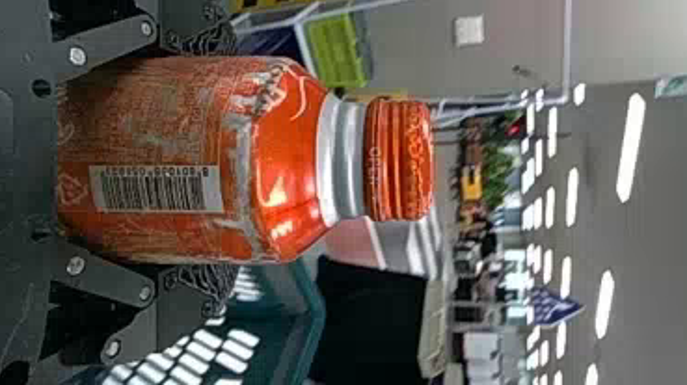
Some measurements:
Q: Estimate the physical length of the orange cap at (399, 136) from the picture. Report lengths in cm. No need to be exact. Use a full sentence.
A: The longest measurement of the orange cap at (399, 136) is around 4 centimeters.
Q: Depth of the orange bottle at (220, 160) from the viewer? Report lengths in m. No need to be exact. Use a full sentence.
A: The camera sees the orange bottle at (220, 160) at a depth of 0.11 meters.
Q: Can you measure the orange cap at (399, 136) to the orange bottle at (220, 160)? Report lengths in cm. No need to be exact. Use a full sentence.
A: The straight-line distance between the orange cap at (399, 136) and the orange bottle at (220, 160) is 5 centimeters.
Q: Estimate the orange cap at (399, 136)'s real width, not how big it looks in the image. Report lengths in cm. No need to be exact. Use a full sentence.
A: A gripper closing on the orange cap at (399, 136) needs an opening of about 2 centimeters.
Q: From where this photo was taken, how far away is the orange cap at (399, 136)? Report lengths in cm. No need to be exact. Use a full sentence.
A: The z-distance from the camera to the orange cap at (399, 136) is 13 centimeters.
